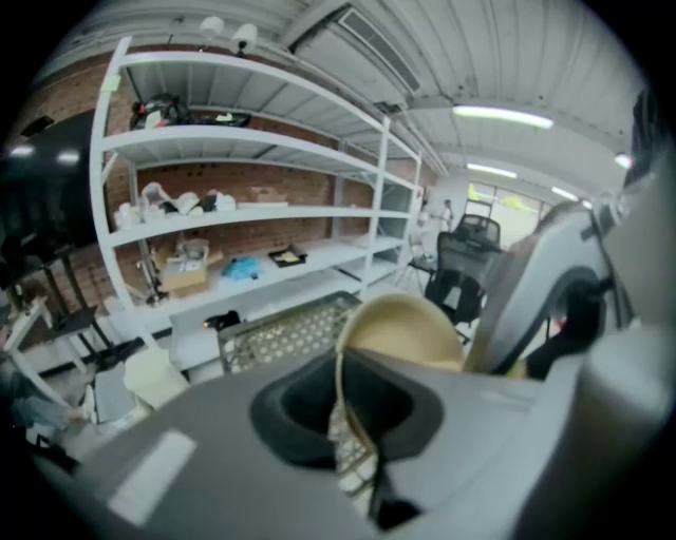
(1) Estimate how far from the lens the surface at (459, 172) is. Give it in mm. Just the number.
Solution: 3596
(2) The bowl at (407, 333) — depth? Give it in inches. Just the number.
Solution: 5.3
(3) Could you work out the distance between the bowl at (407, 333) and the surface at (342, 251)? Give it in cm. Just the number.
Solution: 141.0
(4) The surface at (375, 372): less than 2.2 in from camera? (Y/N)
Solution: N
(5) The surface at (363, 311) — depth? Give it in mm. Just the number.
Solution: 122
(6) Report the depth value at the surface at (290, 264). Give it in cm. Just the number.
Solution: 109.0
